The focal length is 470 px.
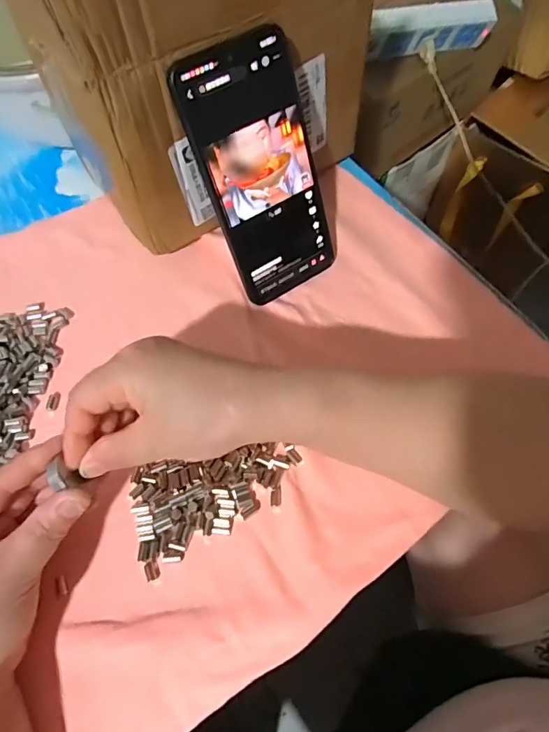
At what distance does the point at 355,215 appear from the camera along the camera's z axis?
0.389 m

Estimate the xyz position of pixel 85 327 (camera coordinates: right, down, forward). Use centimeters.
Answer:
(-14.6, -3.0, 36.2)

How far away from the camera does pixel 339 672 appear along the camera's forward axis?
0.710 m

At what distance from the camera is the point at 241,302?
360mm

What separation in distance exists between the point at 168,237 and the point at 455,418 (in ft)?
0.798

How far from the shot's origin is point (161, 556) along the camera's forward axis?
0.934ft

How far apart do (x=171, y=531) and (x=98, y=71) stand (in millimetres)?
261

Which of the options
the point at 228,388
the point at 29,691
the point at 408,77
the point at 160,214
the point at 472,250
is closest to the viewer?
the point at 228,388

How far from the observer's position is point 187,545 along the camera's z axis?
0.288 m

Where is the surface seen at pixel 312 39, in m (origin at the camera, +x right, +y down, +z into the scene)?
(0.025, -0.213, 0.305)

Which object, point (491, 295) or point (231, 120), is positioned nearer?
point (231, 120)

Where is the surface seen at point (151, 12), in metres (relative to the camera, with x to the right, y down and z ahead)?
(-0.062, -0.178, 0.235)

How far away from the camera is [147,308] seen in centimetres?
37.1

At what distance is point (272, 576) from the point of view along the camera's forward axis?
277 millimetres

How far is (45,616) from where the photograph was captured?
0.889 ft

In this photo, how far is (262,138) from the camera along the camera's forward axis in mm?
295

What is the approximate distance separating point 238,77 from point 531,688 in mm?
448

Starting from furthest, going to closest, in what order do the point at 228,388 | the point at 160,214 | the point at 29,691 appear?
the point at 160,214 → the point at 29,691 → the point at 228,388

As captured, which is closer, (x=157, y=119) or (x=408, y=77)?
(x=157, y=119)

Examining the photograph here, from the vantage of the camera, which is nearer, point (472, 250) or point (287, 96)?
point (287, 96)

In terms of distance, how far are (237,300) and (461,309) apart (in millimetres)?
168

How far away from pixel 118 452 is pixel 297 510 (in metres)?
0.118

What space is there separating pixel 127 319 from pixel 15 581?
0.200m
